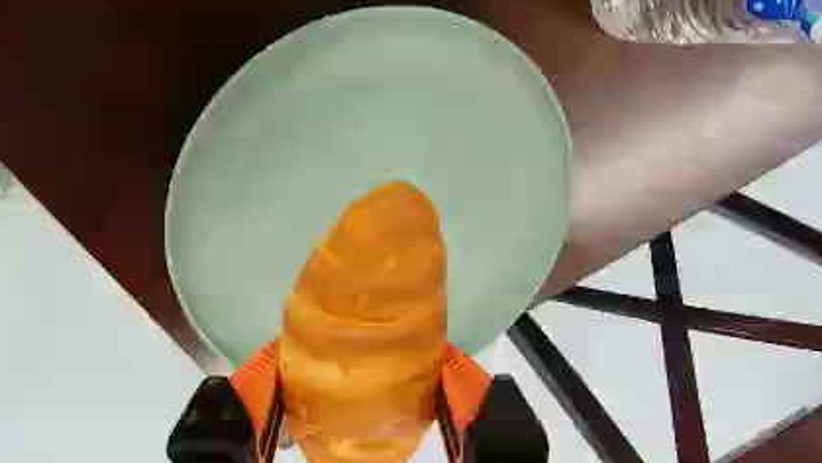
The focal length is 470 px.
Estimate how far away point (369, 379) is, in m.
0.15
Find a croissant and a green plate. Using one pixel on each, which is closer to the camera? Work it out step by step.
Croissant: pixel (379, 279), depth ≈ 14.9 cm
Green plate: pixel (299, 154), depth ≈ 26.1 cm
Depths: 14.9 < 26.1
Closer to the camera: croissant
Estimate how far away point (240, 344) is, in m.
0.30
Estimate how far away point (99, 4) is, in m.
0.21
